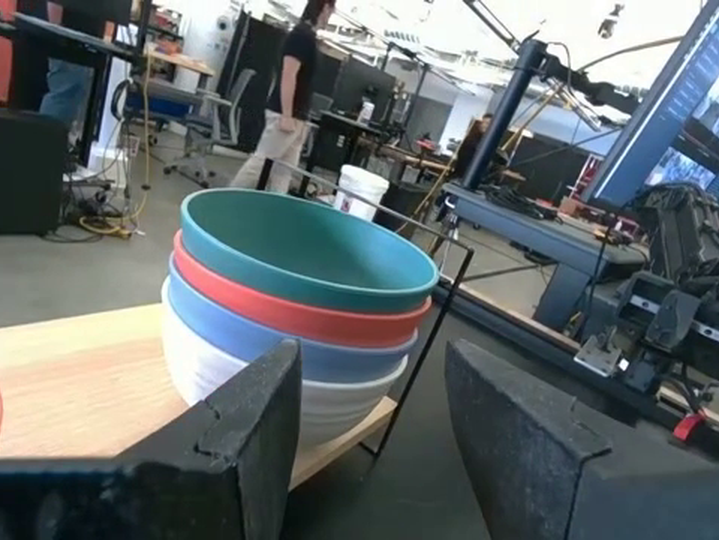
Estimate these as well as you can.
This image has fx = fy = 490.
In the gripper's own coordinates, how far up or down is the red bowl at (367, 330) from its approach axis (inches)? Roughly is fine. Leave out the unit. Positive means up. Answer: -2
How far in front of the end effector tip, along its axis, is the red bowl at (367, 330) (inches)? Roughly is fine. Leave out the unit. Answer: 4
